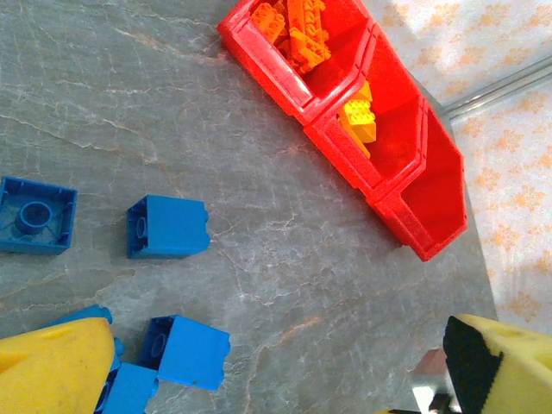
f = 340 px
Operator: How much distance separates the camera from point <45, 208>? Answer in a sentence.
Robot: Measured from the camera, point <45, 208> is 6.5 inches away.
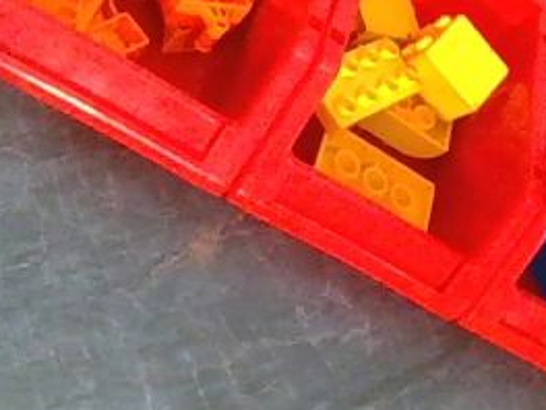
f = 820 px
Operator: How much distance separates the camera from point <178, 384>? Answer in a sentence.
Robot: Measured from the camera, point <178, 384> is 12.4 inches away.
